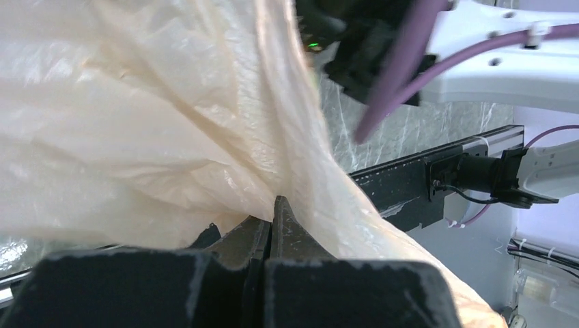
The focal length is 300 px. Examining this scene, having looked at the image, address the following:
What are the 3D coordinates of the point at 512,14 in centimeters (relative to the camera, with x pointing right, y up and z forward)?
(14.9, 10.0, 19.4)

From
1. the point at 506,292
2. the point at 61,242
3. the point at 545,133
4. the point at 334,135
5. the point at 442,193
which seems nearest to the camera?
the point at 61,242

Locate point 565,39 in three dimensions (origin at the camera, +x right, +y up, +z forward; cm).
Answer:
(16.8, 7.6, 17.7)

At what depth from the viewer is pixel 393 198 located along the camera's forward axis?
458 millimetres

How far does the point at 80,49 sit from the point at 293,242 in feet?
0.697

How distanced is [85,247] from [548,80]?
36.2 cm

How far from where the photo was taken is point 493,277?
70.1 centimetres

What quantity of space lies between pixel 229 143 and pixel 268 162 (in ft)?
0.079

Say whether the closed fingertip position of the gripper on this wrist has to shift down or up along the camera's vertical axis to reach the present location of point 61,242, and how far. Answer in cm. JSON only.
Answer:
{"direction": "down", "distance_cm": 4.6}

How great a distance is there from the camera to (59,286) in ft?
0.103

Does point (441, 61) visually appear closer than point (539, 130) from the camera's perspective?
Yes

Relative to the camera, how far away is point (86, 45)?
0.658 ft

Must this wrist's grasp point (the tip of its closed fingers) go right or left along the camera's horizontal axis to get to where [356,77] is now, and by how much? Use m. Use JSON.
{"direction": "right", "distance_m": 0.058}

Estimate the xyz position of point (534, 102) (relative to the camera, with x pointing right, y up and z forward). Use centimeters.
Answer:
(17.0, 4.4, 20.1)

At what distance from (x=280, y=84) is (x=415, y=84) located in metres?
0.116

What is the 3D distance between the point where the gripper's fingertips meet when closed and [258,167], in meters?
0.020

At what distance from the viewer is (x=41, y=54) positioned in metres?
0.202

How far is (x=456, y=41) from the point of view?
0.199m

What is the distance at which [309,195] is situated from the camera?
151mm

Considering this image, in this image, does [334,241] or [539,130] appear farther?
[539,130]

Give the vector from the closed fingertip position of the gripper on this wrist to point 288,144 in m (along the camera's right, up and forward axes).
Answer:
(0.006, 0.028, 0.004)

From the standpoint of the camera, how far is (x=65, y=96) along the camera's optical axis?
204 millimetres

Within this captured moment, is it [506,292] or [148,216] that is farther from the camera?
[506,292]

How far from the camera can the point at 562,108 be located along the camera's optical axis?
0.197m

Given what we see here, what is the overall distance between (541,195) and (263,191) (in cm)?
44.7

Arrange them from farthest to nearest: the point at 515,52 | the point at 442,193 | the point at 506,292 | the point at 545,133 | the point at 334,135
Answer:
the point at 506,292 → the point at 545,133 → the point at 442,193 → the point at 334,135 → the point at 515,52

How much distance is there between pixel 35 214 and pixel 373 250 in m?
0.247
